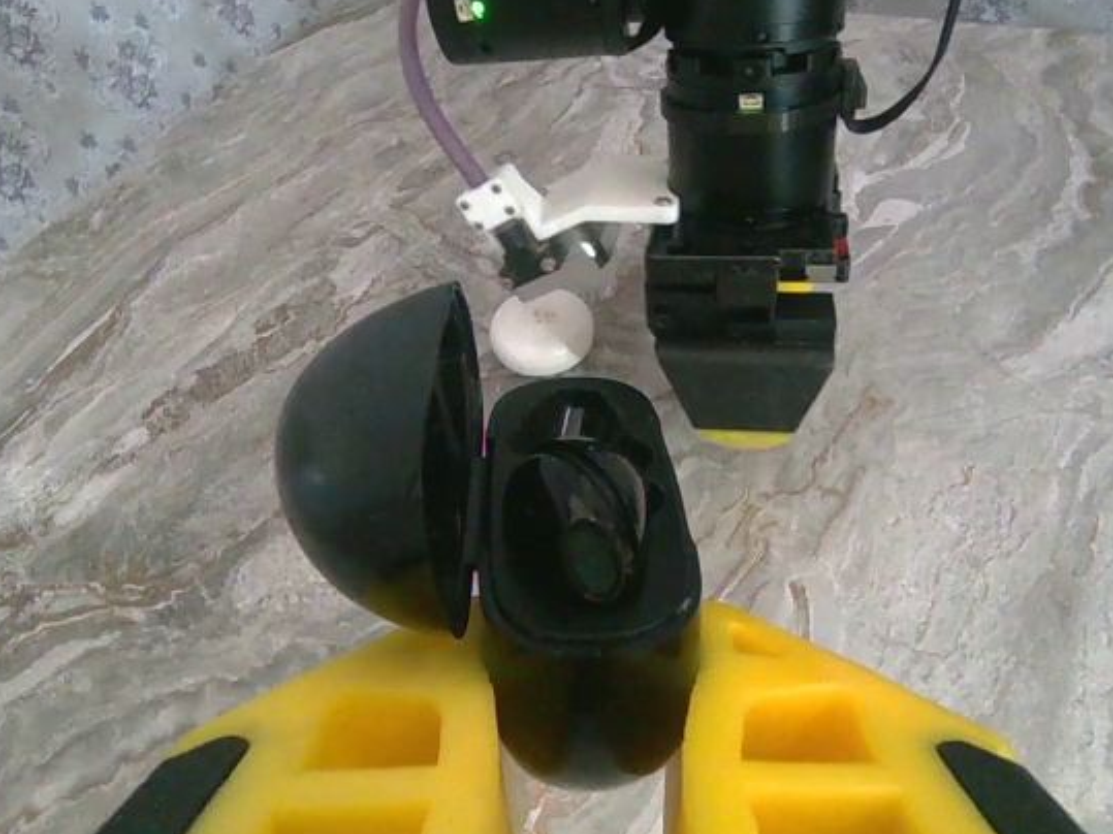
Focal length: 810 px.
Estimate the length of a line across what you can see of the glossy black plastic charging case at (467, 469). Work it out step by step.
Real size ≈ 4.6 cm
Opposite edges: (333, 343), (692, 682)
Size in pixels = √((692 - 333)² + (682 - 343)²) = 494 px
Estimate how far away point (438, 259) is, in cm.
45.2
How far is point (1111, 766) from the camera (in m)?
0.25
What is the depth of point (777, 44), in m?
0.24
